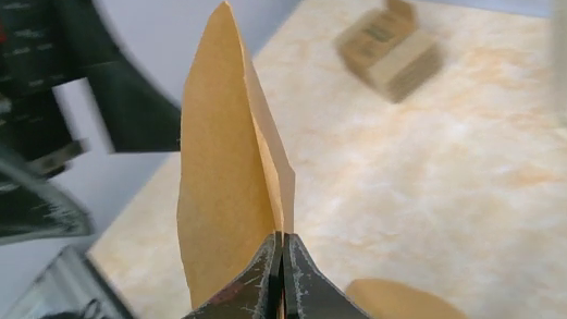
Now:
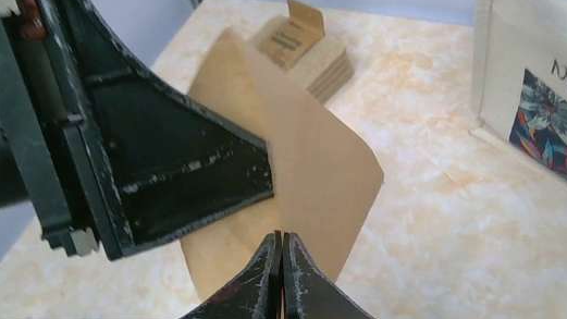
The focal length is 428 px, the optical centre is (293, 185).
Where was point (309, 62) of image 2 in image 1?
[397, 54]
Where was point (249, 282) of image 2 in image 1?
on the gripper
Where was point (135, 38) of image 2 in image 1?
[247, 27]
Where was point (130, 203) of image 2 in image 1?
moved
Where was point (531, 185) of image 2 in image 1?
out of view
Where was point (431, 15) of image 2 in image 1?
[531, 10]
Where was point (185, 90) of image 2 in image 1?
[285, 76]
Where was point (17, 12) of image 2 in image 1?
moved
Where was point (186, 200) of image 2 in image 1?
moved
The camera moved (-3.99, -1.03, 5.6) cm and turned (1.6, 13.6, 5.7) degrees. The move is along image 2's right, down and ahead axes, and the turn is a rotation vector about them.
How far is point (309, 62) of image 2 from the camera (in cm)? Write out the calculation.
Match in image 1: (397, 54)
Lens distortion: small
With the camera's turn undone = (397, 54) rotated by (-1.6, -13.6, -5.7) degrees = (281, 66)
Shift in x = 281 - 309 = -28 px
Pixels from centre = 281 - 293 = -12 px
Depth = (focal length · move right - pixels from centre · move ahead) / shift = (428 · (-3.99) - (-12) · 5.6) / (-28) = (-1707.72 - (-67.2)) / (-28) = -1640.52 / (-28) = 58.6 cm
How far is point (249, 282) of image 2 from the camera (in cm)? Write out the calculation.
Match in image 1: it moves with the camera, so can't triangulate
Estimated depth ≈ 9.7 cm
